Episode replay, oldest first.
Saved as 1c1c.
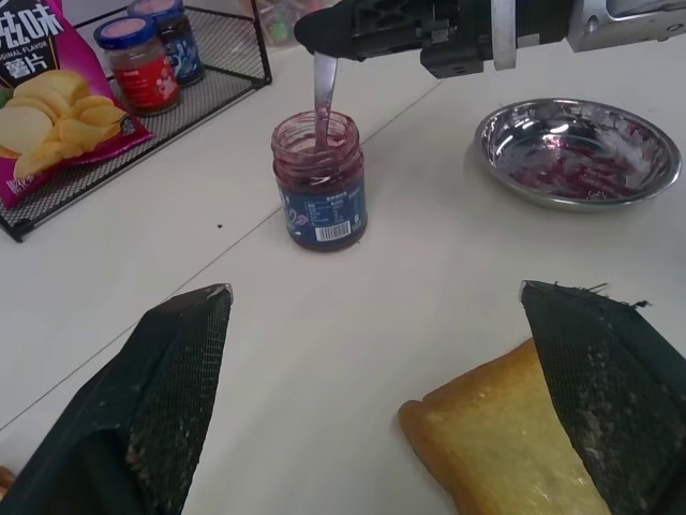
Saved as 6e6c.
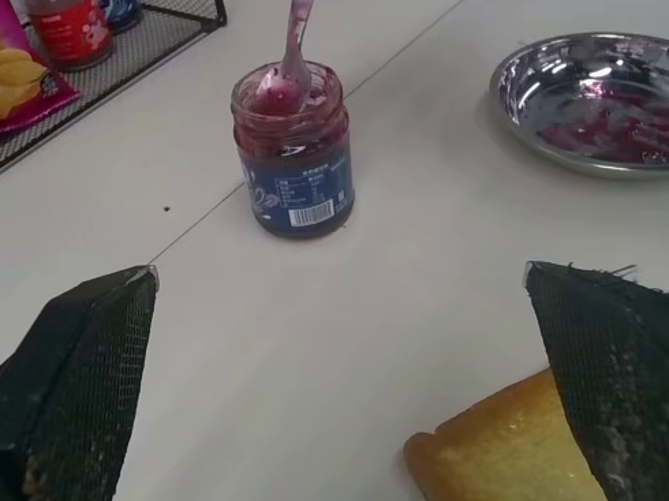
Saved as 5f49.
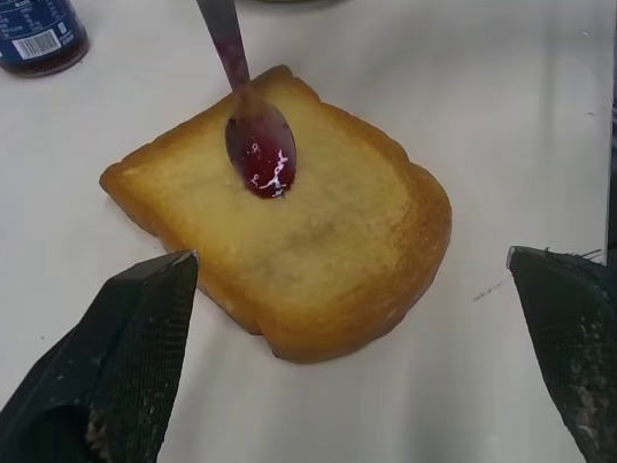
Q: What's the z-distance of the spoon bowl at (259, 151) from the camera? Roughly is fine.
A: 8 inches
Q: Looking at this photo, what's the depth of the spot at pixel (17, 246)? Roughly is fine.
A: 8 inches
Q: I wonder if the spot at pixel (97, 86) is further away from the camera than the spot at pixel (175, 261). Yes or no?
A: yes
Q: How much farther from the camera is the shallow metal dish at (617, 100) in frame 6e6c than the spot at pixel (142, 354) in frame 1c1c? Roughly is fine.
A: 11 inches
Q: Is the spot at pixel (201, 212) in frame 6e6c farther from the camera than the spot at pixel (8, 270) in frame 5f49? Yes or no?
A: yes
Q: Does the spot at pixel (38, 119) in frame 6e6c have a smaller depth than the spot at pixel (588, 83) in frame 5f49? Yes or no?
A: no
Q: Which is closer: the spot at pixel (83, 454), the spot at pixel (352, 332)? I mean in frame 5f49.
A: the spot at pixel (83, 454)
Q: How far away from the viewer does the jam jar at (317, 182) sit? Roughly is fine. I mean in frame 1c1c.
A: 10 inches
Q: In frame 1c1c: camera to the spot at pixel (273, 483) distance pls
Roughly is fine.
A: 8 inches
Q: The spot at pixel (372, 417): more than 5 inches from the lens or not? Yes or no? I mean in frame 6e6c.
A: yes
